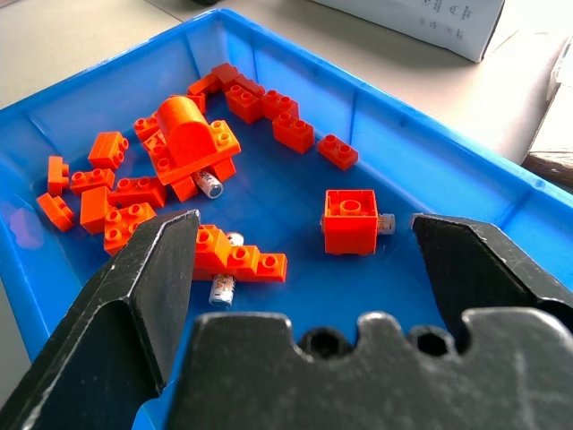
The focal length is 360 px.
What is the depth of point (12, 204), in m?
0.22
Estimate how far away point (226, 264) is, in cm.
19.4
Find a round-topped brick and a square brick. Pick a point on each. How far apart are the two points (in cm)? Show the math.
Round-topped brick: at (190, 136), depth: about 22.6 cm
Square brick: at (348, 222), depth: about 18.8 cm
Gap in the image plane: about 10.8 cm
Depth gap = 22.6 - 18.8 = 3.8 cm
Distance = sqrt(gap in the image plane^2 + depth gap^2) = sqrt(10.8^2 + 3.8^2) = 11.4 cm
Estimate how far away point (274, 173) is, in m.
0.26
